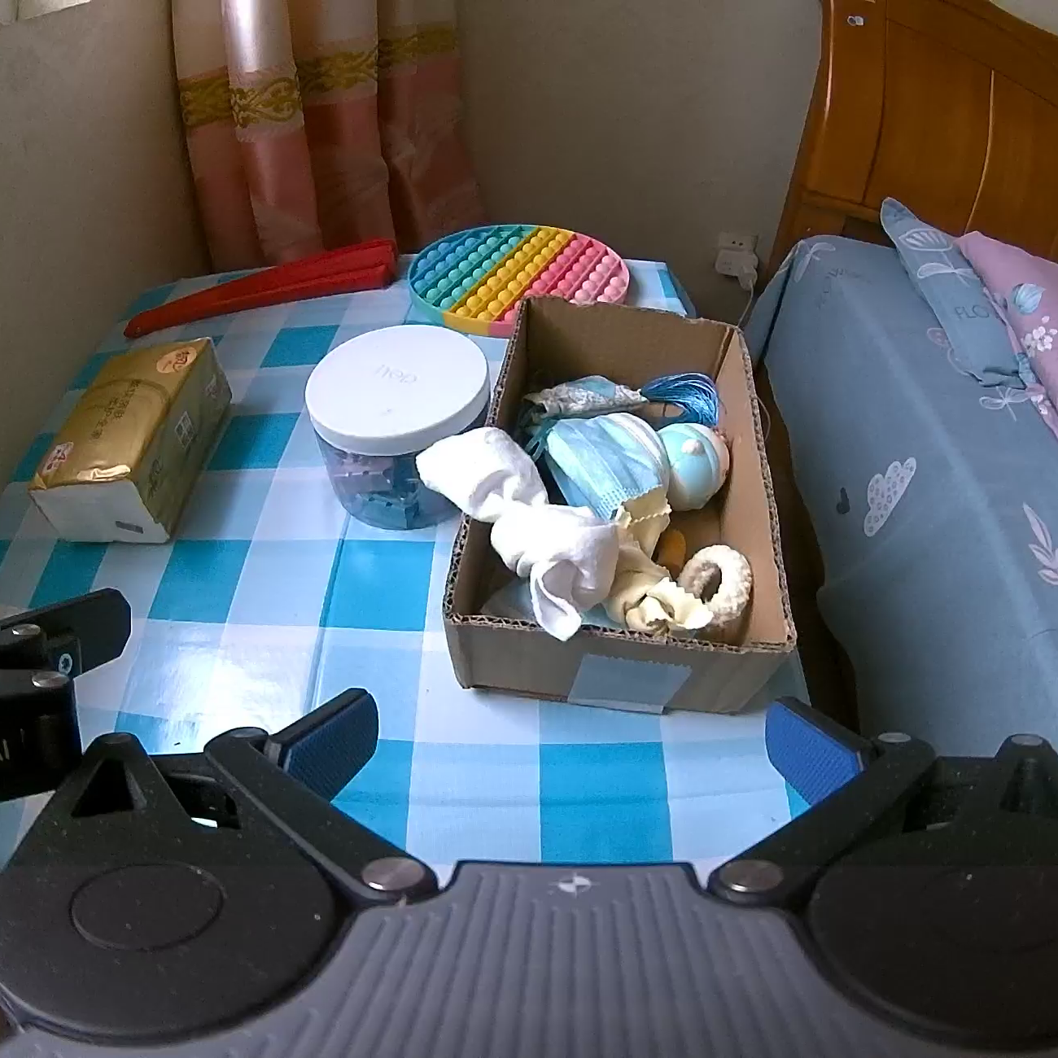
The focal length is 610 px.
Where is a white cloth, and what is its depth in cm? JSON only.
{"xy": [561, 548], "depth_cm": 21.7}
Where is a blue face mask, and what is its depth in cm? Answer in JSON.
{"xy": [605, 461], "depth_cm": 28.2}
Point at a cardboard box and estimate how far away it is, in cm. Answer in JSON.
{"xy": [117, 472], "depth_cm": 25.2}
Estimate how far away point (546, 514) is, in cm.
22.8
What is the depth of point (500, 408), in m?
0.29
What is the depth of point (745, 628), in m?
0.26
